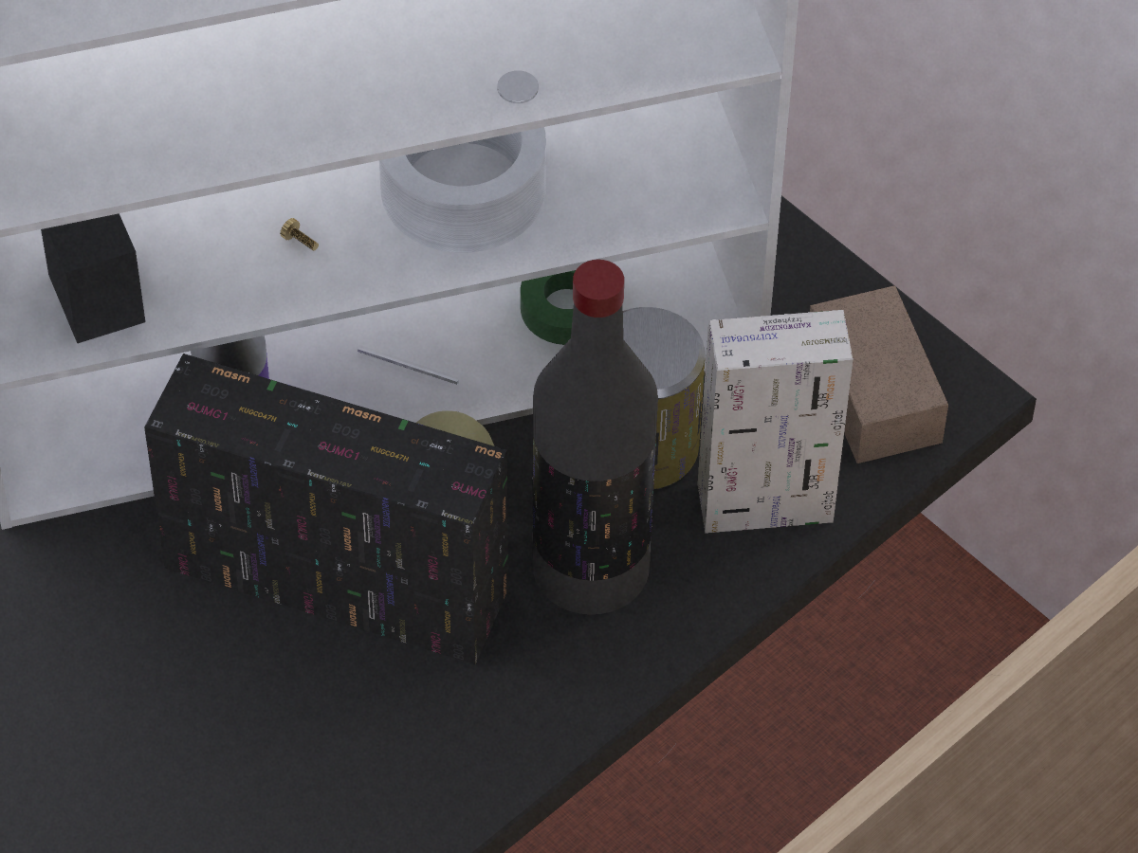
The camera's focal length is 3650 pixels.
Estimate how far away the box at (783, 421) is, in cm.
231.3
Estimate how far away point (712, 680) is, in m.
2.350
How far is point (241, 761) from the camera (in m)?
2.282
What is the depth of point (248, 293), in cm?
230.5
